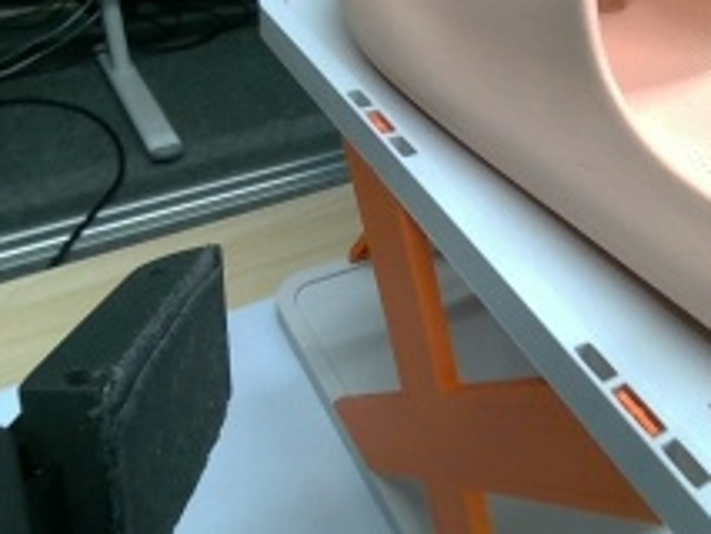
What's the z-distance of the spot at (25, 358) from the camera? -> About 38.6 cm.
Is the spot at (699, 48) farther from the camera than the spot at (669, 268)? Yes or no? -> Yes
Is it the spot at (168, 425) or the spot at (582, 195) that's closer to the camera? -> the spot at (168, 425)
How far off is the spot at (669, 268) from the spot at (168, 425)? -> Just about 11.6 cm.
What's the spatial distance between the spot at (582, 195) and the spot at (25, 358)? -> The distance is about 31.9 cm.
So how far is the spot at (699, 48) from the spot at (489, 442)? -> I'd say 13.0 cm.
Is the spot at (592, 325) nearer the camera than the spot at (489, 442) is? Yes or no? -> Yes
